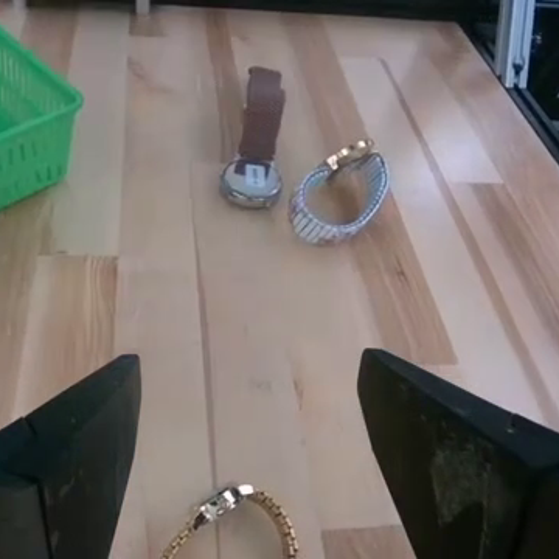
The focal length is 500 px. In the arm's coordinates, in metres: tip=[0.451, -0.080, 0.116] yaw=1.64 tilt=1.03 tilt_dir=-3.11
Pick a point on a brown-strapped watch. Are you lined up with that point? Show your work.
Brown-strapped watch: pixel (249, 177)
Spot straight below the gripper: (218, 508)
Offset right in the image: about 0.021 m
Offset up in the image: about 0.197 m
Image right, in the arm's axes = (cos(yaw), sin(yaw)) = (cos(1.64), sin(1.64)) = (-0.069, 0.998)
Image up, in the arm's axes = (-sin(yaw), cos(yaw)) = (-0.998, -0.069)
Move = offset right * image right + offset up * image up = 0.021 * (-0.069, 0.998) + 0.197 * (-0.998, -0.069) = (-0.198, 0.007) m
Target = tip + move = (0.451, -0.080) + (-0.198, 0.007) = (0.253, -0.073) m
Length of the move = sqrt((-0.198)^2 + 0.007^2) = 0.198 m
Lined up (within 0.02 m)? 0.198 >= 0.02, so no
